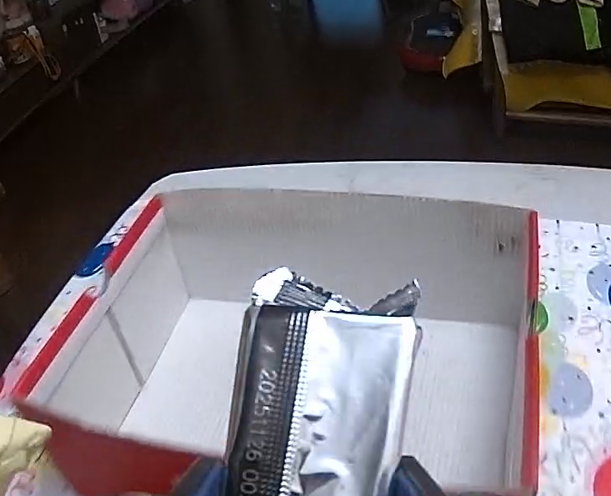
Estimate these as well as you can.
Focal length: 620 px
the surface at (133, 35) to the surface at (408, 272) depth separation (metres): 3.38
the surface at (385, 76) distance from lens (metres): 2.69
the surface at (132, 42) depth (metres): 3.74
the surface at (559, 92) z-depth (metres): 1.91
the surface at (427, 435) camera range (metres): 0.39
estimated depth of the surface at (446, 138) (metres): 2.16
